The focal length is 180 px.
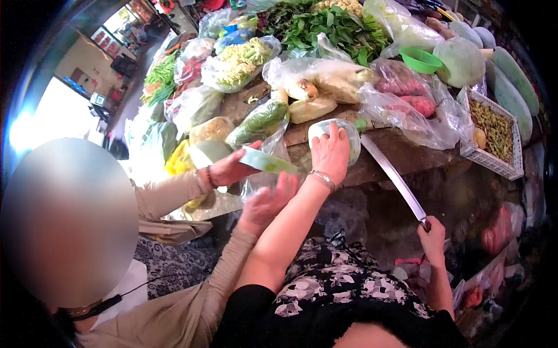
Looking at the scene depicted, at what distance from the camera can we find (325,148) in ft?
1.140

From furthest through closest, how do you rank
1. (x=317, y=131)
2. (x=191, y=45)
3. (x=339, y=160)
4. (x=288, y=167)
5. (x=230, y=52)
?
(x=191, y=45)
(x=230, y=52)
(x=317, y=131)
(x=288, y=167)
(x=339, y=160)

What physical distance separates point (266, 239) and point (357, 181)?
0.329 m

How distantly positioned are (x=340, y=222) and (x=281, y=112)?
2.839 feet

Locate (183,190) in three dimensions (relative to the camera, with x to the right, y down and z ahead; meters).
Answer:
(-0.256, 0.040, 0.392)

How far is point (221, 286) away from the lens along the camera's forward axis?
1.020 ft

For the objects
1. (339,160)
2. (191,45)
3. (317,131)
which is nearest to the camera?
(339,160)

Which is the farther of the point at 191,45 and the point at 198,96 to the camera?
the point at 191,45

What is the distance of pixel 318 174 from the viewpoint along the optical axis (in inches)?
12.98

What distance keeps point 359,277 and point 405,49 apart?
742 millimetres

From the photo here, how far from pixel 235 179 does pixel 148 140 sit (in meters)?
0.614

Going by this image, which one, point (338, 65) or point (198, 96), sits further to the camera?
point (198, 96)

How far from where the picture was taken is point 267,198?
1.166ft

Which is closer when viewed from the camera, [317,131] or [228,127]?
[317,131]

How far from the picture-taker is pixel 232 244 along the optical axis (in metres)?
0.373

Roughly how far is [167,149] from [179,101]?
0.766 ft

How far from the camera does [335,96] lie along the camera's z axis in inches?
19.75

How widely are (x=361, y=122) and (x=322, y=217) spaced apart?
0.799 meters

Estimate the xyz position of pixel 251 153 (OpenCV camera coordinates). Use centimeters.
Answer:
(-7.1, -4.3, 36.4)

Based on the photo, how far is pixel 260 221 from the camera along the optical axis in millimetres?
377

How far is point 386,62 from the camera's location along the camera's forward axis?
450 millimetres

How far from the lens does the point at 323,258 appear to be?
40.3 centimetres

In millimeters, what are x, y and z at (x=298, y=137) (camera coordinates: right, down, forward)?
(43, -124, 588)
